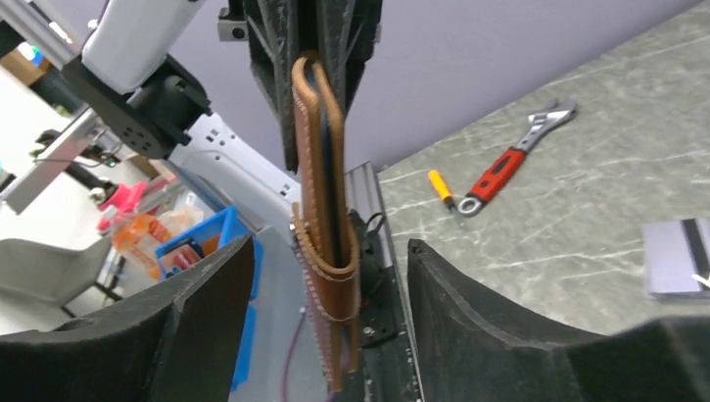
Q1. Which is closer: the table at <588, 226>, the spot at <5, 371>?
A1. spot at <5, 371>

Q2. Which is farther from the spot the photo was taken from, the holder at <321, 206> or the spot at <448, 7>?
A2. spot at <448, 7>

Q3. For this image, determine the depth of the spot at <235, 252>. Use millimeters. Number only.
A3. 125

Q4. Based on this photo, what's the distance between the holder at <321, 206> and the table at <588, 226>, in millimeters? Number only.
A4. 506

Q5. What distance separates the spot at <168, 225> from the camera, in millimeters? Number only.
A5. 1016

Q6. Along the viewing direction, how far away is the spot at <123, 22>, in millimeters? Number only.
A6. 340

